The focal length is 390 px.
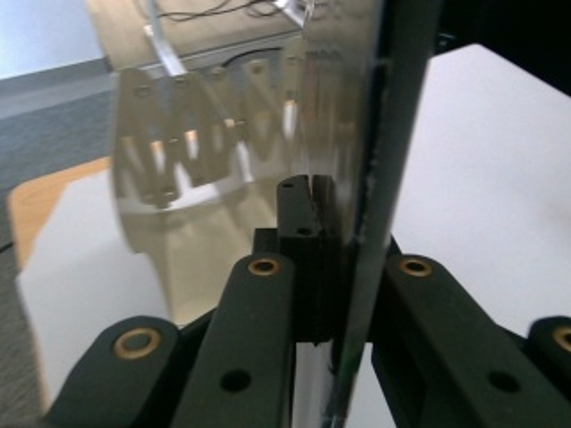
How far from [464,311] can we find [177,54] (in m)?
2.020

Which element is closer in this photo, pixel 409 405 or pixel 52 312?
pixel 409 405

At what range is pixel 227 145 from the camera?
384 millimetres

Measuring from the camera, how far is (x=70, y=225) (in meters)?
0.411

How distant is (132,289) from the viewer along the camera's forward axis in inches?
14.46

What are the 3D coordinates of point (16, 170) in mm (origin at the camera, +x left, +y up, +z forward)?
(932, 152, 1353)

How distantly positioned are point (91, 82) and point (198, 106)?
5.183 feet

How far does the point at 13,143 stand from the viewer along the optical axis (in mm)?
1433

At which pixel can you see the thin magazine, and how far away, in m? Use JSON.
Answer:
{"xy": [391, 134], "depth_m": 0.052}

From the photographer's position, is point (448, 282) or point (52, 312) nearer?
point (448, 282)

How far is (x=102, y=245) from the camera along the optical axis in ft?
1.303

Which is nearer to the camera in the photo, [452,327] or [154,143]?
[452,327]

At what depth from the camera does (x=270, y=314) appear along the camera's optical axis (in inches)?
2.56

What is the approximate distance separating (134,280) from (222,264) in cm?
8.4

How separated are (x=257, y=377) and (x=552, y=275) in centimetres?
44.4

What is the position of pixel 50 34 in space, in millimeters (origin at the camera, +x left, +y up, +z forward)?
(910, 696, 1508)

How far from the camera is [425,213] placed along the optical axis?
1.438 ft

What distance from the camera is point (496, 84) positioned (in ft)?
2.005

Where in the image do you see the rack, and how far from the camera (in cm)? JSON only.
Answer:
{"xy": [181, 152], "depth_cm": 37.6}
